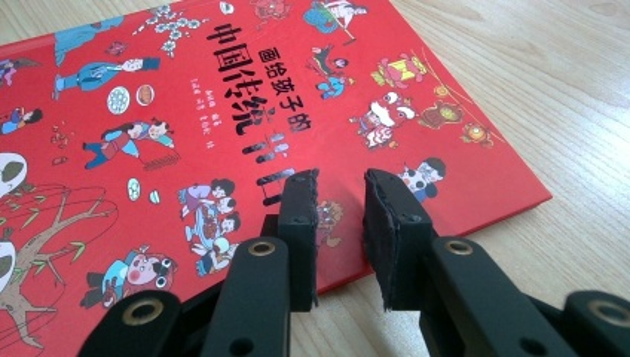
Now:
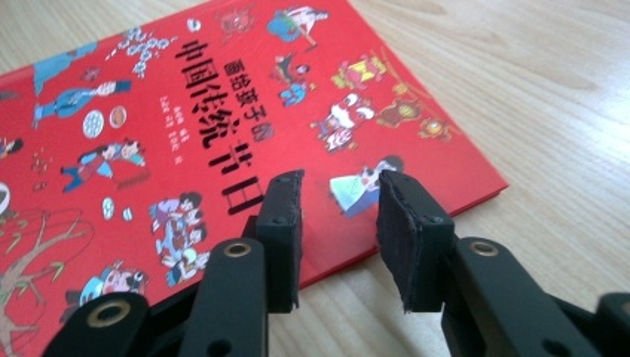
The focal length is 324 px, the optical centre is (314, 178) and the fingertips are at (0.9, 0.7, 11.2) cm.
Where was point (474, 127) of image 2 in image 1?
[512, 136]
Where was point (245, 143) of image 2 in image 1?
[282, 133]
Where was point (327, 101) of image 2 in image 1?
[367, 97]
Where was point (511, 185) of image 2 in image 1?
[553, 197]
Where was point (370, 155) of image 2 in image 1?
[412, 156]
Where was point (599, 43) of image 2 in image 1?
out of view
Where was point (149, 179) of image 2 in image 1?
[178, 162]
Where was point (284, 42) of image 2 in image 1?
[321, 33]
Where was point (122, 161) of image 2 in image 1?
[149, 141]
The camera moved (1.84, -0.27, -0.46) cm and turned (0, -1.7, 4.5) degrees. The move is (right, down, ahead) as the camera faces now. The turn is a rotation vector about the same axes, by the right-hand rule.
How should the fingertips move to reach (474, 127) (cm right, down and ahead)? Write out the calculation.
Match in image 1: (512, 136)
Lens distortion: small
With the camera's turn undone = (512, 136) rotated by (0, 1.7, -4.5) degrees = (521, 119)
Disparity in x = 521 - 474 = 47 px
Pixels from centre = 521 - 314 = 207 px
Depth = (focal length * move right - pixels from centre * move ahead) / disparity = (324 * 1.84 - 207 * (-0.46)) / 47 = (596.16 - (-95.22)) / 47 = 691.38 / 47 = 14.7 cm
Right of the camera = (x - centre x) * depth / focal length = (474 - 314) * 14.7 / 324 = 7.3 cm
Down from the camera = (y - centre y) * depth / focal length = (127 - 178) * 14.7 / 324 = -2.3 cm
Offset = (right, down, depth) - fingertips = (7.3, -2.3, 14.7) - (0.9, 0.7, 11.2) = (6.4, -3.0, 3.5) cm
Would the fingertips close on that exact spot? no
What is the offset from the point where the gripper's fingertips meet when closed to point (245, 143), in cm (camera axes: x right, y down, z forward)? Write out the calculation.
Match in image 1: (282, 133)
Lens distortion: small
With the camera's turn undone = (282, 133) rotated by (0, 1.7, -4.5) degrees = (288, 135)
Disparity in x = 288 - 245 = 43 px
Pixels from centre = 288 - 314 = -26 px
Depth = (focal length * move right - pixels from centre * move ahead) / disparity = (324 * 1.84 - (-26) * (-0.46)) / 43 = (596.16 - 11.96) / 43 = 584.2 / 43 = 13.6 cm
Right of the camera = (x - centre x) * depth / focal length = (245 - 314) * 13.6 / 324 = -2.9 cm
Down from the camera = (y - centre y) * depth / focal length = (143 - 178) * 13.6 / 324 = -1.5 cm
Offset = (right, down, depth) - fingertips = (-2.9, -1.5, 13.6) - (0.9, 0.7, 11.2) = (-3.8, -2.2, 2.4) cm
Would the fingertips close on that exact spot? no
